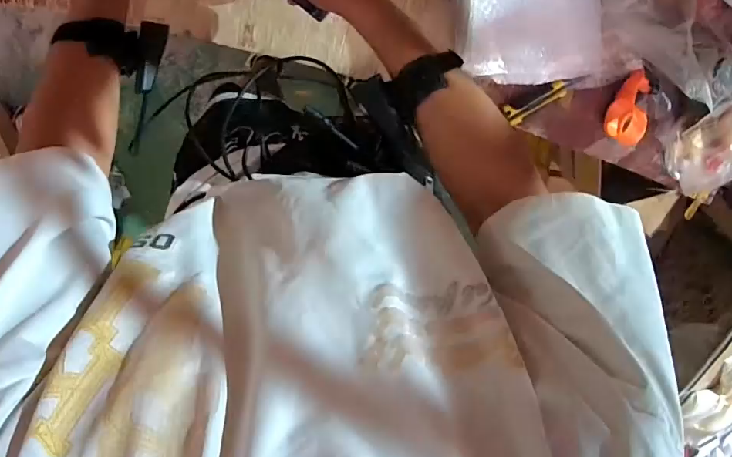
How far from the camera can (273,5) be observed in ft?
2.115

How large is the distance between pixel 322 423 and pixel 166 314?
0.119 m

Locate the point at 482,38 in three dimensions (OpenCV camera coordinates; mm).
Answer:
(172, -261, 618)

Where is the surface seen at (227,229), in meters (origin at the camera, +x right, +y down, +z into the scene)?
(-0.114, 0.002, 0.382)

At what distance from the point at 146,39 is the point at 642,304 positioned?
479 mm

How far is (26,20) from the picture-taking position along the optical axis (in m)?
1.105

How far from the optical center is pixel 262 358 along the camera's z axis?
0.241 m

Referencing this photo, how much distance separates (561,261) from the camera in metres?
0.346

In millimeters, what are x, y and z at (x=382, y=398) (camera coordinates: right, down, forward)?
(10, 85, 227)

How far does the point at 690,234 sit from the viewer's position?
4.842ft

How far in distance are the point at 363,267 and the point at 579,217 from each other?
193 millimetres

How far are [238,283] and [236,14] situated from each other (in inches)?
19.72

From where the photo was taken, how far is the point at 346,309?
274mm

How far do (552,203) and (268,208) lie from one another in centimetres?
23.8

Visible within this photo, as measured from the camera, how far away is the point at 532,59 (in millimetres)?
645

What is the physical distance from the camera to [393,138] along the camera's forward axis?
0.454m

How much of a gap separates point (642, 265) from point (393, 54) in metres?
0.304

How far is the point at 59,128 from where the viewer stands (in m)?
0.309
